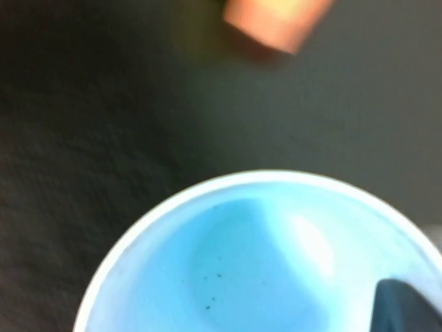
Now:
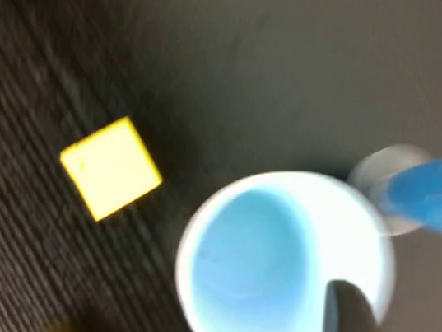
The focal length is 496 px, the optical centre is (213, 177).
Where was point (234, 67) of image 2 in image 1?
[295, 147]
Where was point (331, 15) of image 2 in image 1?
[385, 101]
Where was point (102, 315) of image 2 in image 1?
out of view
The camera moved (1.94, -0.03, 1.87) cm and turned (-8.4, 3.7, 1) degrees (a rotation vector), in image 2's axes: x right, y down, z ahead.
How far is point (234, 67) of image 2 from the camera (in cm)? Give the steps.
Match in image 1: (295, 147)
Lens distortion: small
Without the rotation = (295, 147) rotated by (8.4, -3.7, -1) degrees = (262, 72)
Disparity in x = 262 − 234 = 28 px
Pixels from centre = 262 − 213 = 49 px
Depth = (focal length × move right − pixels from centre × move ahead) / disparity = (496 × 1.94 − 49 × 1.87) / 28 = (962.24 − 91.63) / 28 = 870.61 / 28 = 31.1 cm
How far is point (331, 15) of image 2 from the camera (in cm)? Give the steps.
Match in image 1: (385, 101)
Lens distortion: small
Without the rotation = (385, 101) rotated by (8.4, -3.7, -1) degrees = (353, 24)
Disparity in x = 353 − 331 = 22 px
Pixels from centre = 353 − 213 = 140 px
Depth = (focal length × move right − pixels from centre × move ahead) / disparity = (496 × 1.94 − 140 × 1.87) / 22 = (962.24 − 261.8) / 22 = 700.44 / 22 = 31.8 cm
